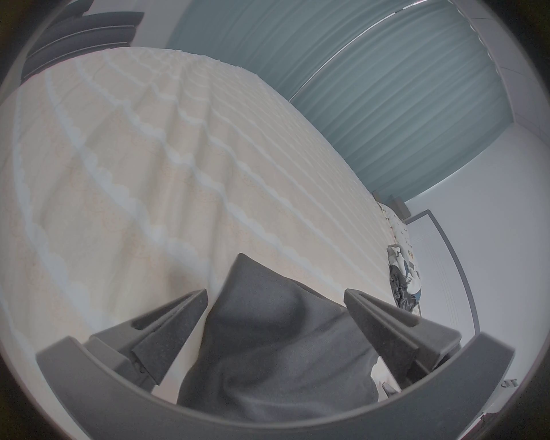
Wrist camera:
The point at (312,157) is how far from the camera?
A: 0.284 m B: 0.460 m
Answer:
B
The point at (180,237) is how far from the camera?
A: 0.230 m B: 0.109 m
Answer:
B
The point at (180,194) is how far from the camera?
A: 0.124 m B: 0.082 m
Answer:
A
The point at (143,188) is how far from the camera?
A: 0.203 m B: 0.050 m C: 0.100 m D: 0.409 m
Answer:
C
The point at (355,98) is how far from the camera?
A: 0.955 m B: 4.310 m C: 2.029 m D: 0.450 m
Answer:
A
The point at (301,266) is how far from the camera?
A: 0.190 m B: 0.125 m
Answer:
A
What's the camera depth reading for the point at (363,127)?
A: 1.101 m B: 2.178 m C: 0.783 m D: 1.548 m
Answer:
A
